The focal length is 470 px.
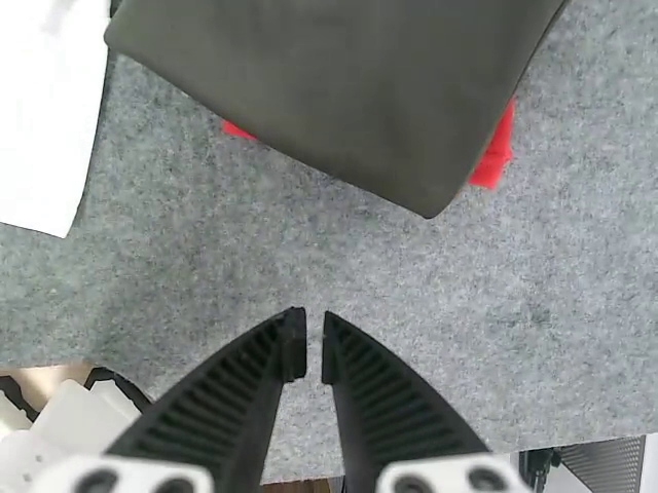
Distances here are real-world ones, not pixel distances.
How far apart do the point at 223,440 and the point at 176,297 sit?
0.18m

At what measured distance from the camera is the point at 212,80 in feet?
0.58

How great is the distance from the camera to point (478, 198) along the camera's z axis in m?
0.28

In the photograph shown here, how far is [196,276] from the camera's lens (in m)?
0.26

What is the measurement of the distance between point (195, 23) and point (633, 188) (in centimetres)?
27.5

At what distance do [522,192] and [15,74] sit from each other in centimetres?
27.2

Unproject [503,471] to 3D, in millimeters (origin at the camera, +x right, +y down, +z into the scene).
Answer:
(28, 36, 75)

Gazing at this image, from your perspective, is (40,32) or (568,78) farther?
(568,78)

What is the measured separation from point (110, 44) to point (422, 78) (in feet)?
0.39

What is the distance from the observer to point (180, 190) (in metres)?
0.24

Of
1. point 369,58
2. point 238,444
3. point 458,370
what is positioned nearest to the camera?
point 238,444

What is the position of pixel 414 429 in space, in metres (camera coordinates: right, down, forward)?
(0.017, 0.035, 0.088)

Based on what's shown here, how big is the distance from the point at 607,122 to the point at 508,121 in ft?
0.31

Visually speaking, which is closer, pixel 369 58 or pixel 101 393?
pixel 369 58

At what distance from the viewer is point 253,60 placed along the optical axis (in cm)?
17.6

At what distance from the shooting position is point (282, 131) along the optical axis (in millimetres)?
183

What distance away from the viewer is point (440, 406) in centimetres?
9.3

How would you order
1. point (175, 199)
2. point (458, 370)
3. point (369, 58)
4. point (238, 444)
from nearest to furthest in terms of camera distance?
point (238, 444) < point (369, 58) < point (175, 199) < point (458, 370)

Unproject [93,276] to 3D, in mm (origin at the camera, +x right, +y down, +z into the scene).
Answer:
(-121, 18, 245)

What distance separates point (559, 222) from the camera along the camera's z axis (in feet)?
0.95

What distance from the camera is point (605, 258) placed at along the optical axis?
0.30m
